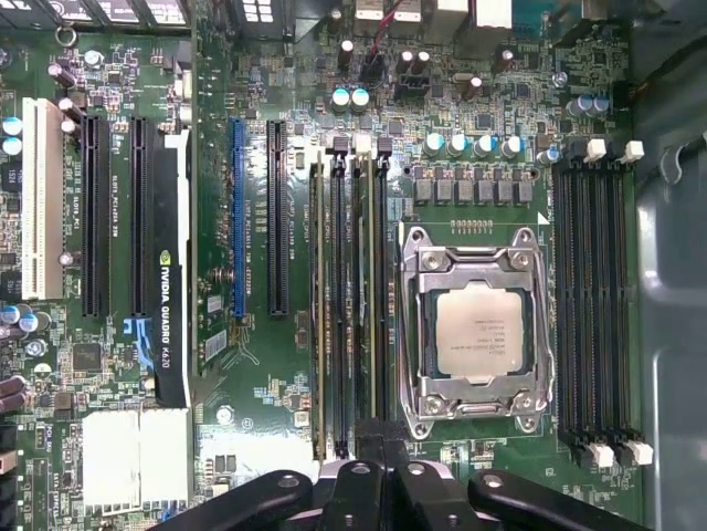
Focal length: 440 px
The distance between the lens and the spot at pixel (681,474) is 21 centimeters.
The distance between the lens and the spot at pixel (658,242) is 22 centimeters.
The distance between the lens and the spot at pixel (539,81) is 23 centimeters.
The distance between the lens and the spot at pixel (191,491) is 20 centimeters.
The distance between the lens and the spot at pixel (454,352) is 21 centimeters.
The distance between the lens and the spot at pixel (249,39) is 21 centimeters.
